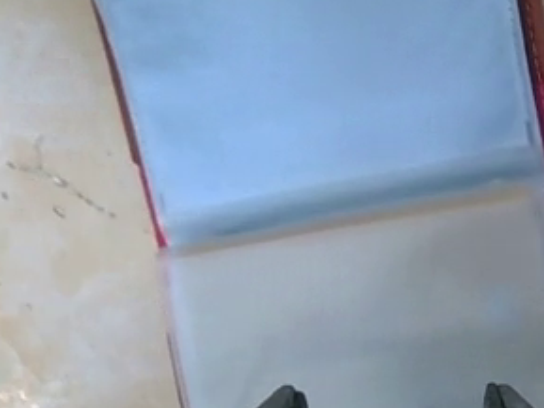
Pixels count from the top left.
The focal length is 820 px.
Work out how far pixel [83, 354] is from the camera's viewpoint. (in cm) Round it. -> 23 centimetres
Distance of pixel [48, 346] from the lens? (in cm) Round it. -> 24 centimetres
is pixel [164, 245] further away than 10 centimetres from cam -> Yep
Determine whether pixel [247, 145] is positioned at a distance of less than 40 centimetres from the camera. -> Yep
